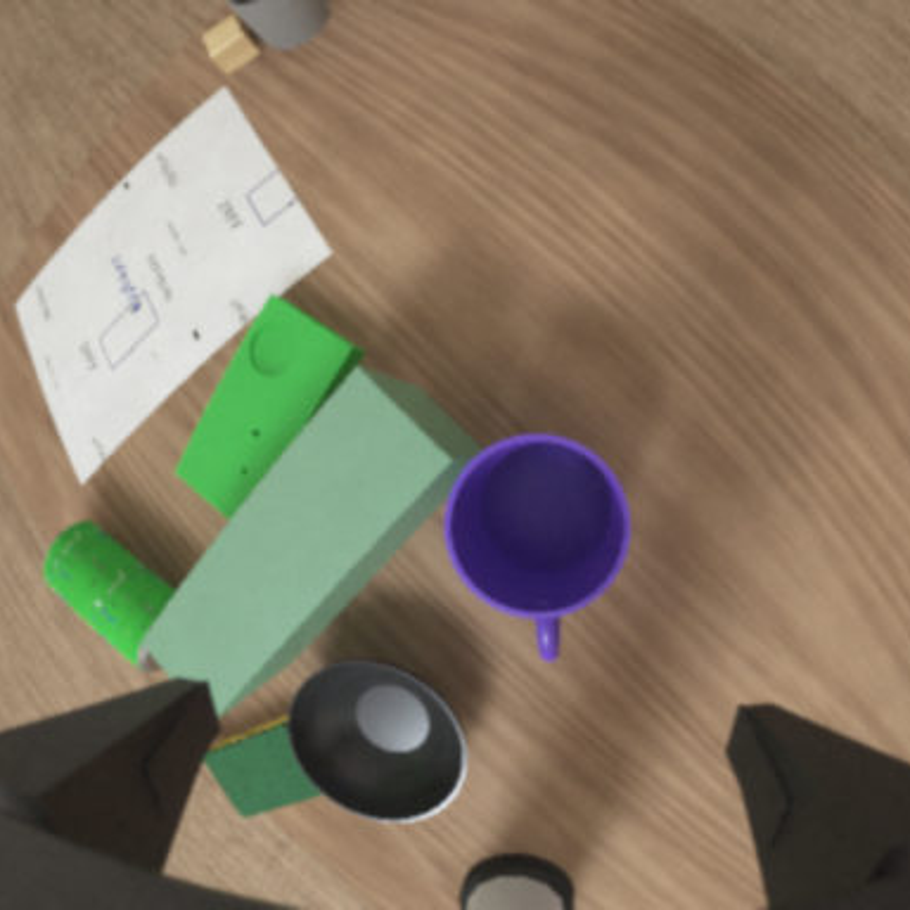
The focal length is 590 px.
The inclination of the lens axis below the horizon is 78 deg.
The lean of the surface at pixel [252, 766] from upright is 90 deg.
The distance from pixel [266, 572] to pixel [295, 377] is 0.14 metres.
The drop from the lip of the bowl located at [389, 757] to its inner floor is 0.04 metres.
